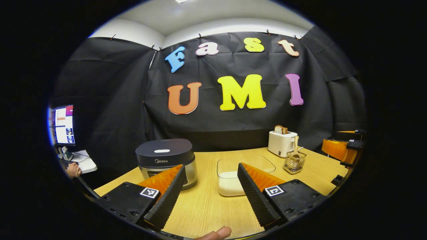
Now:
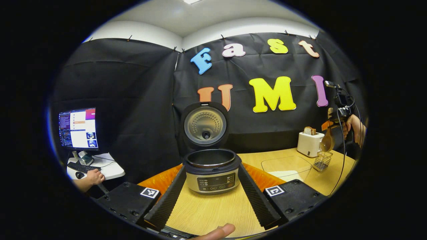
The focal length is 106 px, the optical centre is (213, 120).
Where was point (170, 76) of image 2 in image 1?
[144, 74]
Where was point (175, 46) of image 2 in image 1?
[154, 45]
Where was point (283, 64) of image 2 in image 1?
[255, 62]
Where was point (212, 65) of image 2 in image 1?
[184, 64]
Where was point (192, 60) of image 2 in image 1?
[166, 58]
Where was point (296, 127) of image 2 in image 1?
[266, 126]
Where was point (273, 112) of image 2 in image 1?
[241, 110]
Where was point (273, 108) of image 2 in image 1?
[240, 106]
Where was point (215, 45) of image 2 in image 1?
[191, 43]
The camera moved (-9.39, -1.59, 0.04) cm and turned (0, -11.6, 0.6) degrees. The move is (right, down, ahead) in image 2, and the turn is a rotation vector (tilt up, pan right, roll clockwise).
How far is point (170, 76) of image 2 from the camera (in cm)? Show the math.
Same point in image 1: (144, 74)
Lens distortion: too large to triangulate
Depth by eye ≈ 96.8 cm
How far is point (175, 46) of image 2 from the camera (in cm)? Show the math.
Same point in image 1: (154, 45)
Lens distortion: too large to triangulate
Depth by eye ≈ 98.1 cm
